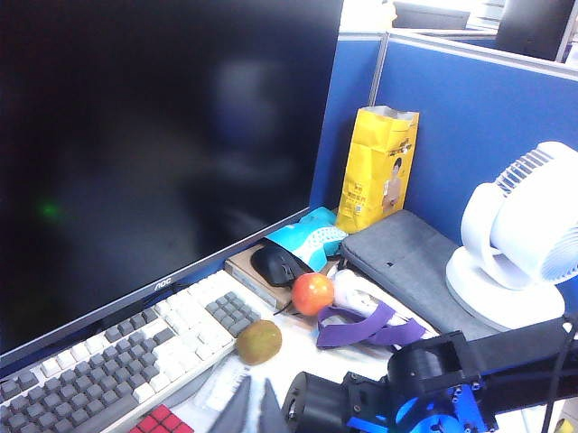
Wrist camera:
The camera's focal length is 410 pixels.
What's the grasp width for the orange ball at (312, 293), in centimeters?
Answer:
7.3cm
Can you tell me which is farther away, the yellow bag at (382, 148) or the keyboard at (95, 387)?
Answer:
The yellow bag
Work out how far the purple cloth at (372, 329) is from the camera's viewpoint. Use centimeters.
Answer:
65.2cm
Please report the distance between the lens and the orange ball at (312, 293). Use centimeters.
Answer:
70.6cm
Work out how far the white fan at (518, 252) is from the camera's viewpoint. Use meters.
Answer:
0.649m
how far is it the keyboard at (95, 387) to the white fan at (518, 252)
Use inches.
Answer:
25.2in
